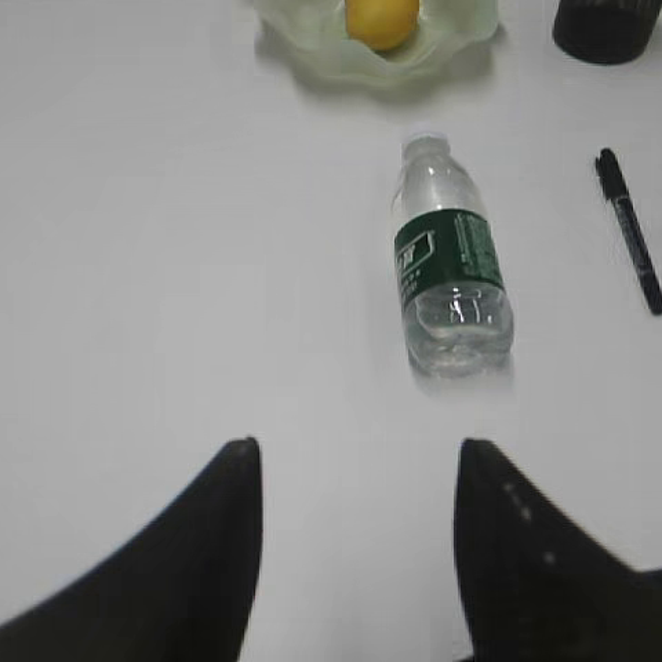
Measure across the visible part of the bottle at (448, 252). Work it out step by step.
Real size: about 5.5 cm
Endpoints: (396, 260), (493, 246)
Size in pixels = sqrt((493 - 396)^2 + (260 - 246)^2) = 98 px
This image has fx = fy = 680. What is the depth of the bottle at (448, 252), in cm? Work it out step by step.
Distance = focal length * real size / size in pixels = 680 * 5.5 / 98 = 38.2 cm
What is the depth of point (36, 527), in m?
0.343
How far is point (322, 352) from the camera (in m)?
0.402
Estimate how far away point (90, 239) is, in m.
0.454
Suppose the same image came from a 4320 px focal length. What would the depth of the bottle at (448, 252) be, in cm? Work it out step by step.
Distance = focal length * real size / size in pixels = 4320 * 5.5 / 98 = 242.4 cm
